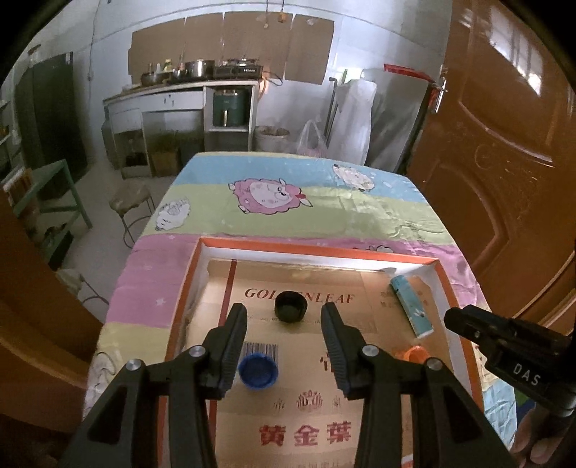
**Question:** Am I right that the black cap at (291, 306) is wider than 1.7 cm? (Y/N)
**Answer:** Y.

**Question:** The orange-rimmed cardboard box at (196, 274) and the blue cap at (257, 371): distance (cm)?
**Answer:** 11.2

**Question:** Give me the range from the camera to the light blue tube at (410, 305). Give it in cm.
**Answer:** 21.3

**Question:** Distance of the stool at (130, 202) relative to the kitchen counter at (179, 88) (cm)?
**Answer:** 82.1

